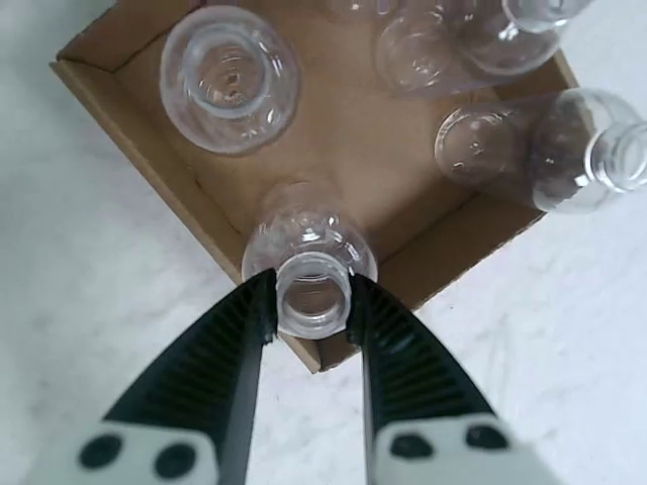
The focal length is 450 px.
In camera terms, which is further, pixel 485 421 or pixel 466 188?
pixel 466 188

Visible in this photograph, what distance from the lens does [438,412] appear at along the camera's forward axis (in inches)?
3.41

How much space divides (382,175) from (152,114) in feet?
0.385

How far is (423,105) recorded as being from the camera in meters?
0.237

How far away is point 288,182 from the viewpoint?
235 millimetres

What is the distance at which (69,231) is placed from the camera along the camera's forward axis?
0.730 ft

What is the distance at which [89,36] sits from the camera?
0.554 ft

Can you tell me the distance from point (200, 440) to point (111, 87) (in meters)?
0.170

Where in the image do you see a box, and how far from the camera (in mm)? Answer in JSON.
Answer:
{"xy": [122, 111], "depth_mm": 188}

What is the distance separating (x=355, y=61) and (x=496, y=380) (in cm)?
19.9

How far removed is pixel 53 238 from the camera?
8.74 inches

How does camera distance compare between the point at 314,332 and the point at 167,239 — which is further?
the point at 167,239

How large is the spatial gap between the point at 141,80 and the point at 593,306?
28.1 centimetres

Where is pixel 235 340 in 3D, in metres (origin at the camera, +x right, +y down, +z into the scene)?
(-0.023, 0.023, 0.109)

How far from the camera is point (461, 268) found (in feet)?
0.676

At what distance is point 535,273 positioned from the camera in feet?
0.877

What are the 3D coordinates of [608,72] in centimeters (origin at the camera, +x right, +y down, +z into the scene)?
(15.3, -9.4, 25.2)
